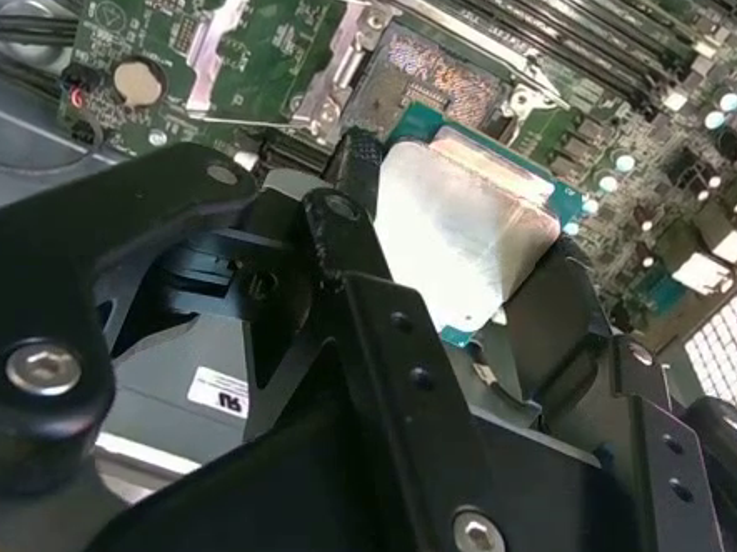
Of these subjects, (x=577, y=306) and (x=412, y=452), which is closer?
(x=412, y=452)

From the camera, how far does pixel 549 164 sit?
0.295 m

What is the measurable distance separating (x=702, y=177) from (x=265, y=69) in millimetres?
202

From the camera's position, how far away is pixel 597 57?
0.267 metres

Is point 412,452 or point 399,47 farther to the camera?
point 399,47

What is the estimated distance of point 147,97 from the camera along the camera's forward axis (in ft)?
0.954

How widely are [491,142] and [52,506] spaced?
0.103 metres

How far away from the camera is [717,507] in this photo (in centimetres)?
10.3

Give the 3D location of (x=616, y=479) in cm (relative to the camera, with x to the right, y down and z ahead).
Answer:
(3.4, 2.8, 8.9)

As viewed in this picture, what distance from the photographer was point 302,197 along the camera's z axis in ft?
0.392

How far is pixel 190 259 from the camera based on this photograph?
0.335 ft

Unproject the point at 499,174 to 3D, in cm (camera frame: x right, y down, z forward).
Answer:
(2.7, -2.1, 13.6)

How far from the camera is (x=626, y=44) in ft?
0.858

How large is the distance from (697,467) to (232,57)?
250 mm

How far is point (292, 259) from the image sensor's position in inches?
4.22

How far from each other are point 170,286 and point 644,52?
0.771 ft

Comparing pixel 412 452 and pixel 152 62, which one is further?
pixel 152 62

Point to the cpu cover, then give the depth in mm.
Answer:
[267, 42], 277 mm
